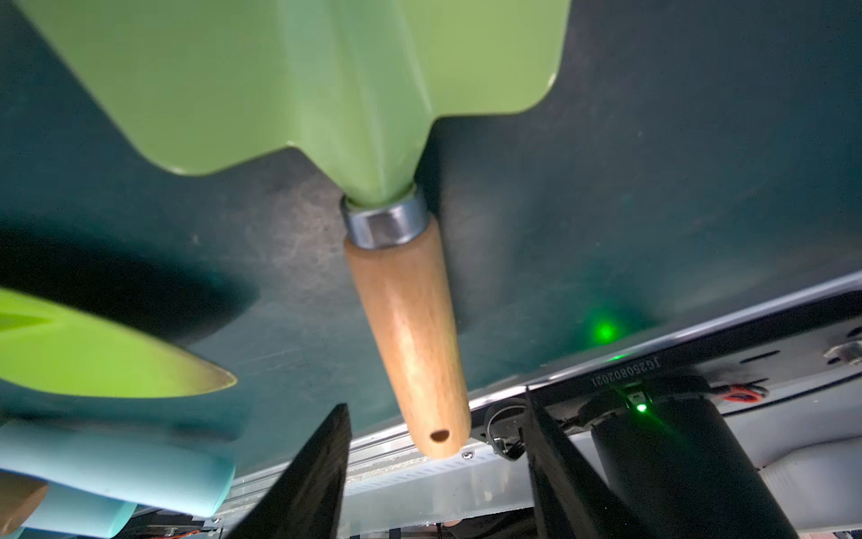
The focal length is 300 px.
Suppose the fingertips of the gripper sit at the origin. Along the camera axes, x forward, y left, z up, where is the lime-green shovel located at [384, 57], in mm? (-41, 13, 83)
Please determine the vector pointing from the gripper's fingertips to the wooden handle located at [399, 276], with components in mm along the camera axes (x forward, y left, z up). (-23, 12, 46)
